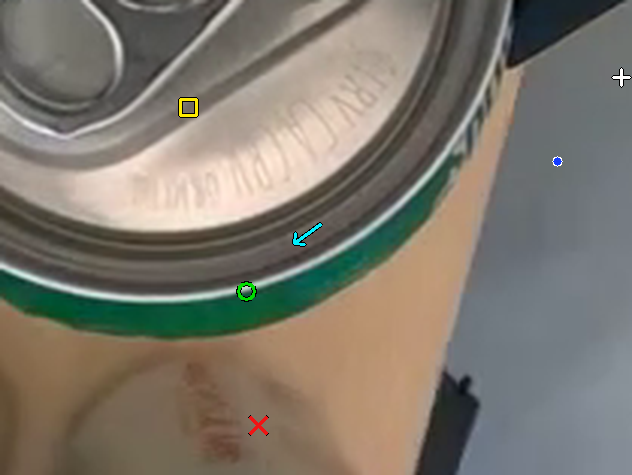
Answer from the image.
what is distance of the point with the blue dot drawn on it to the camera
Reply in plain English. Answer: It's about 44.0 inches away.
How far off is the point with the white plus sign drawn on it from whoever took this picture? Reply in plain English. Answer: I'd say 44.0 inches.
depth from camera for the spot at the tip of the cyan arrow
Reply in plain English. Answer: That's 3.3 inches.
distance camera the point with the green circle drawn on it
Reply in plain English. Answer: Depth: 3.3 inches.
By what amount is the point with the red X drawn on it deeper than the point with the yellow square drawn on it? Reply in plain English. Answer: 3.9 inches farther.
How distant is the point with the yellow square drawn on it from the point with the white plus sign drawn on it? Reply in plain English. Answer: Approximately 43.8 inches.
